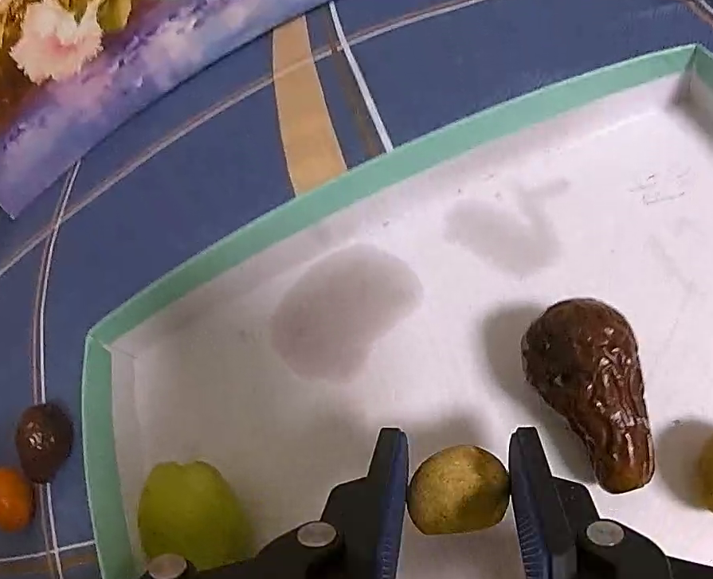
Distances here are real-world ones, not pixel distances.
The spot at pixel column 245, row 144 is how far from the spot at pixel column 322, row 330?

4.8 inches

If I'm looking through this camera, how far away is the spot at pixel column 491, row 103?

7.7 inches

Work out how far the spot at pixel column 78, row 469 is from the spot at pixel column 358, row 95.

9.1 inches

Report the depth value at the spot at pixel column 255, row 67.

11.4 inches

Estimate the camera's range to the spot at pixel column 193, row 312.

8.0 inches

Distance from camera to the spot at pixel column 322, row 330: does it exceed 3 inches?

yes

